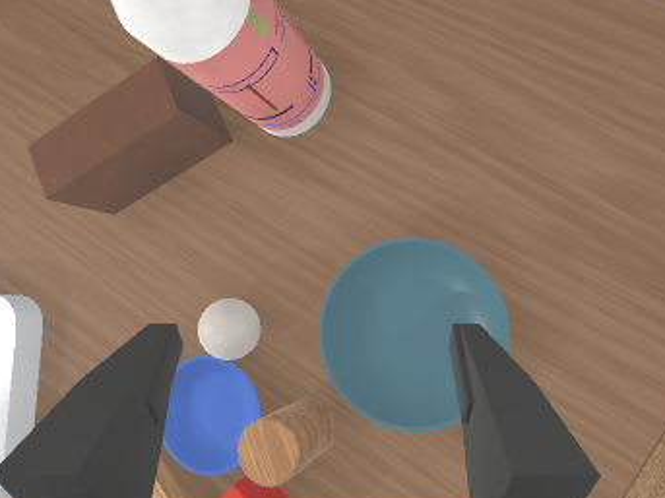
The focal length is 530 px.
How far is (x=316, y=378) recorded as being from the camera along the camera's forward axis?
1.221 ft

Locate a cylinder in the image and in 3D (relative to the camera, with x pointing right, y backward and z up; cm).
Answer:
(287, 440), at (-2.5, -29.7, -10.8)

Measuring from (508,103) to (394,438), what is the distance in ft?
0.771

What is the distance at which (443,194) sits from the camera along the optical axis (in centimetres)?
35.7

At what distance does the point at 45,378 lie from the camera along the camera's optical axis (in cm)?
44.7

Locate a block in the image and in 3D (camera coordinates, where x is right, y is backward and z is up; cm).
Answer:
(128, 140), at (-13.4, -35.8, 7.1)

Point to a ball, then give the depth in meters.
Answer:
[229, 328], 0.353 meters

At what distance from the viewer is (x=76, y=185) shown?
37.7 cm

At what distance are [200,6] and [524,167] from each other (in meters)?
0.215

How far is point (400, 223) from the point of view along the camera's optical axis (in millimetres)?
364

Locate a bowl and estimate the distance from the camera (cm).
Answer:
(404, 330), 35.2 cm

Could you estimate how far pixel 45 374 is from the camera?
17.62 inches

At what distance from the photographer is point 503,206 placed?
1.128 feet

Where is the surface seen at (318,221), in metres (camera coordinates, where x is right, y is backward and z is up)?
(-0.009, -0.384, 0.019)

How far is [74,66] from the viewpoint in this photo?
470mm

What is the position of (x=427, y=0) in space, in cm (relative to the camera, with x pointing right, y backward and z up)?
(6.7, -37.5, 17.3)

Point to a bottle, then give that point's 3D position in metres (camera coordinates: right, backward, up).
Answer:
[196,4], at (-0.062, -0.248, 0.111)
